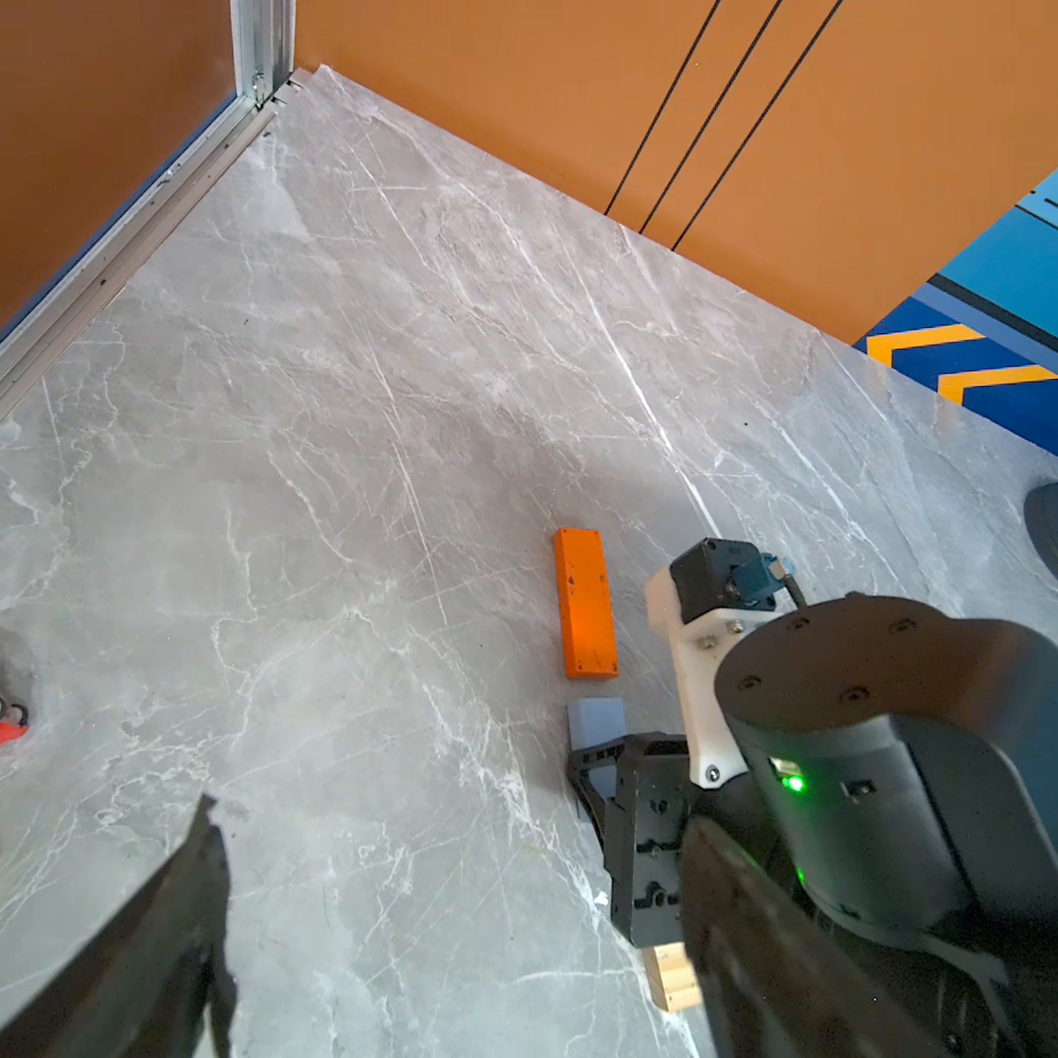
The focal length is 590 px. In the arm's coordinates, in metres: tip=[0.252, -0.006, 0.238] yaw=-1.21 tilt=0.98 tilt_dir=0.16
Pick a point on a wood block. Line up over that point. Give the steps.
Wood block: at (675, 989)
Where the gripper would land: (328, 854)
Gap right in the image ≈ 0.170 m
Gap up in the image ≈ -0.056 m
Image right, in the arm's axes = (cos(yaw), sin(yaw)) = (cos(-1.21), sin(-1.21)) = (0.353, -0.936)
Image up, in the arm's axes = (-sin(yaw), cos(yaw)) = (0.936, 0.353)
Move = gap right × image right + gap up × image up = 0.170 × (0.353, -0.936) + (-0.056) × (0.936, 0.353) = (0.008, -0.179) m
Target = tip + move = (0.252, -0.006) + (0.008, -0.179) = (0.260, -0.185) m
Distance to move = √(0.008² + (-0.179)²) = 0.179 m
Lined up before the move (within 0.02 m)? 0.179 ≥ 0.02, so no
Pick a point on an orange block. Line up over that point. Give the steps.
Orange block: at (581, 567)
Where the gripper would land: (328, 854)
Gap right in the image ≈ 0.140 m
Gap up in the image ≈ 0.148 m
Image right, in the arm's axes = (cos(yaw), sin(yaw)) = (cos(-1.21), sin(-1.21)) = (0.353, -0.936)
Image up, in the arm's axes = (-sin(yaw), cos(yaw)) = (0.936, 0.353)
Move = gap right × image right + gap up × image up = 0.140 × (0.353, -0.936) + 0.148 × (0.936, 0.353) = (0.188, -0.079) m
Target = tip + move = (0.252, -0.006) + (0.188, -0.079) = (0.440, -0.085) m
Distance to move = √(0.188² + (-0.079)²) = 0.204 m
Lined up before the move (within 0.02 m)? 0.204 ≥ 0.02, so no
